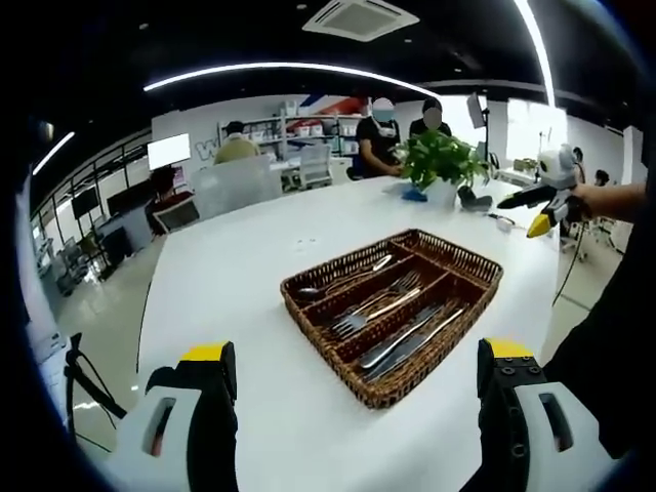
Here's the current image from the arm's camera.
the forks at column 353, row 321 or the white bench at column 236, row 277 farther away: white bench
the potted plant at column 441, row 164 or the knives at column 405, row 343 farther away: potted plant
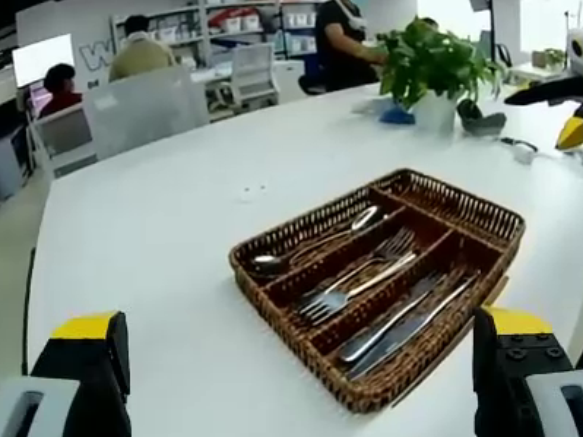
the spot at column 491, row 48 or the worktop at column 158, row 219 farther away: spot at column 491, row 48
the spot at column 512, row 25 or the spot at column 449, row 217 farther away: spot at column 512, row 25
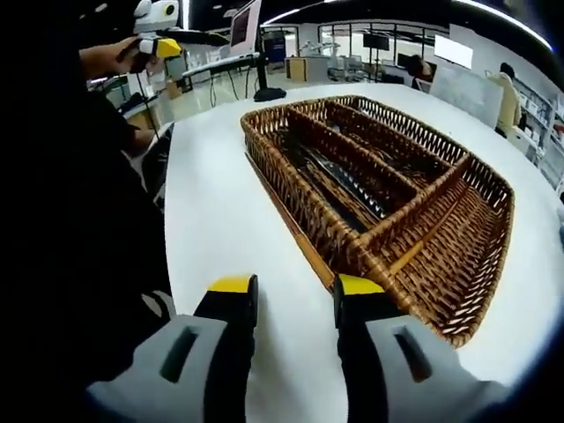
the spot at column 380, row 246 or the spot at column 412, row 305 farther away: spot at column 380, row 246
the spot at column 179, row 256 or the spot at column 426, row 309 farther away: spot at column 179, row 256
